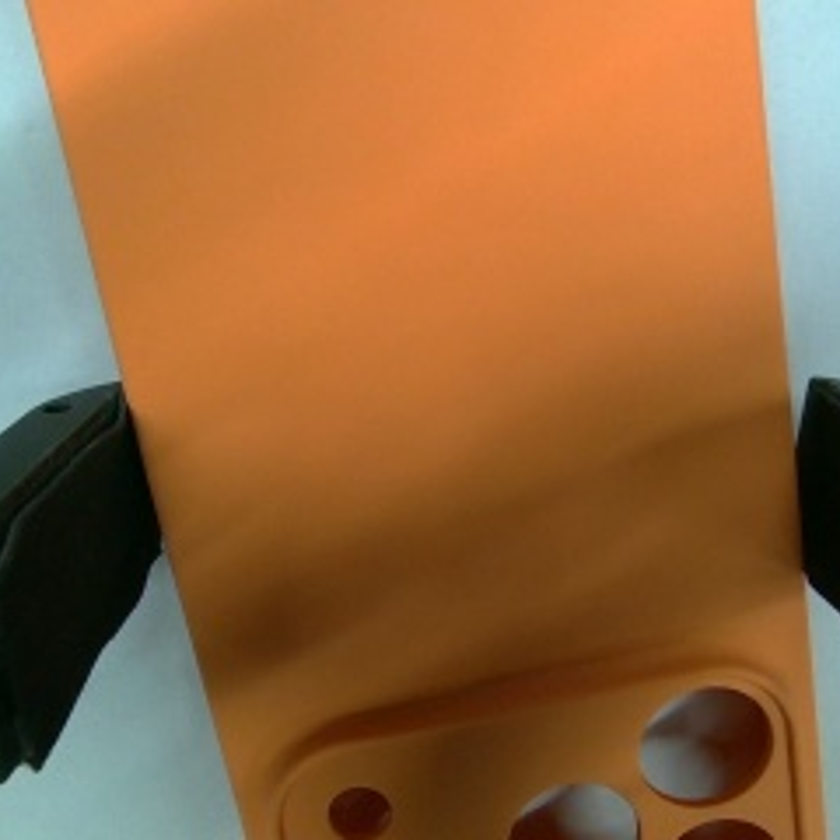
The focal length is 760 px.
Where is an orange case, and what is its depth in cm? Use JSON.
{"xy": [425, 204], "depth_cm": 7.5}
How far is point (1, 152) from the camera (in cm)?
8.9
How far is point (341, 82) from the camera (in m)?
0.07
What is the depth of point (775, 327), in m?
0.08
